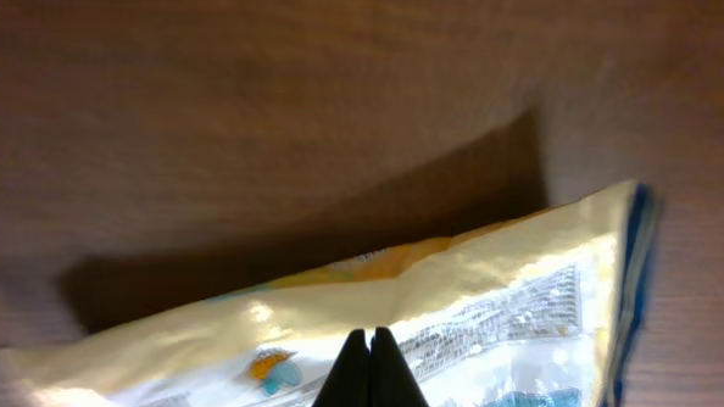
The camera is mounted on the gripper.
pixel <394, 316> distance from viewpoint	12.7 cm
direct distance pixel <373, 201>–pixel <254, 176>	4.3 cm
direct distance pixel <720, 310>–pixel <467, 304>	14.8 cm
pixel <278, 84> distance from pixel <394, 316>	8.3 cm
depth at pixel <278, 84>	12.7 cm
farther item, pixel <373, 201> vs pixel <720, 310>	Pixel <720, 310>
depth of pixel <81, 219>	13.6 cm
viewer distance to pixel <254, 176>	13.7 cm
